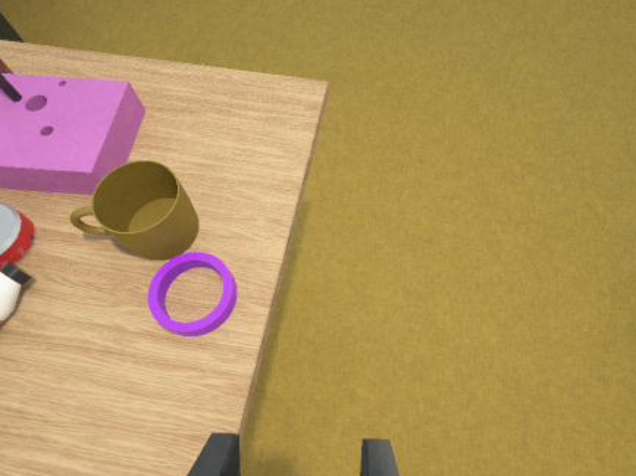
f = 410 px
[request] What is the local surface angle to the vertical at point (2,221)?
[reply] ~90 degrees
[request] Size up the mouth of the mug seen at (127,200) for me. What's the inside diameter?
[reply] ~9.3 centimeters
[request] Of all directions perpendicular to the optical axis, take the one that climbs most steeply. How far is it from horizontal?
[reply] ~26 degrees
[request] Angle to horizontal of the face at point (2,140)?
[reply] ~0 degrees
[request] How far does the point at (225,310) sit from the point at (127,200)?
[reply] ~19.6 centimeters
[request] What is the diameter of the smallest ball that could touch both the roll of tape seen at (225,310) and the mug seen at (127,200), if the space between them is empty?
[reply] ~1.1 centimeters
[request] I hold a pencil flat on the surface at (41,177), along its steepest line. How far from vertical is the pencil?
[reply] ~0 degrees
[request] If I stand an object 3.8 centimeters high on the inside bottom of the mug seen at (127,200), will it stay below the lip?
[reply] yes
